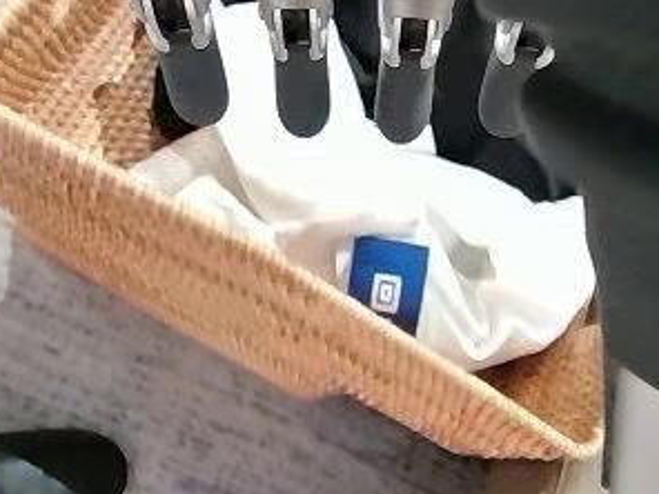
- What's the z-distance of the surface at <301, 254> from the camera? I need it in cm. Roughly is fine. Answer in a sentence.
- Seen from the camera, the surface at <301, 254> lies at a depth of 40 cm.
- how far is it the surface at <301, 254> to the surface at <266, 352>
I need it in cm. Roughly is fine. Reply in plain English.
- Straight-line distance, the surface at <301, 254> to the surface at <266, 352>: 9 cm.
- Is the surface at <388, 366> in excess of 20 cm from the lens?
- yes
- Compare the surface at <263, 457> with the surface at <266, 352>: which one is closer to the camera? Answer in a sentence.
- Comparing the surface at <263, 457> and the surface at <266, 352>, the smaller distance from the camera belongs to the surface at <266, 352>.
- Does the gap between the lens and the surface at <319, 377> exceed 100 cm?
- no
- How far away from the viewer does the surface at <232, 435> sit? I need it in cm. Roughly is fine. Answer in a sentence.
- The depth of the surface at <232, 435> is 52 cm.
